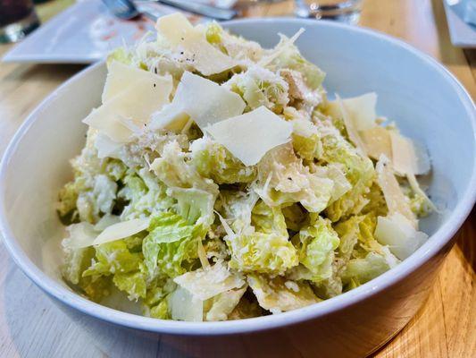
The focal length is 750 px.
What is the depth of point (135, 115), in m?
0.35
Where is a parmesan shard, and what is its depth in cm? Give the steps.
Position in the image: (197, 105)
Endpoints: (153, 115), (238, 95)
Size in pixels = √((238 - 153)² + (115 - 95)²) = 87 px
Real size ≈ 4.0 cm
Distance = focal length · real size / size in pixels = 750 · 4.0 / 87 = 34.5 cm
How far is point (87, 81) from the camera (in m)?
0.44
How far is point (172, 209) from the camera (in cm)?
34.4
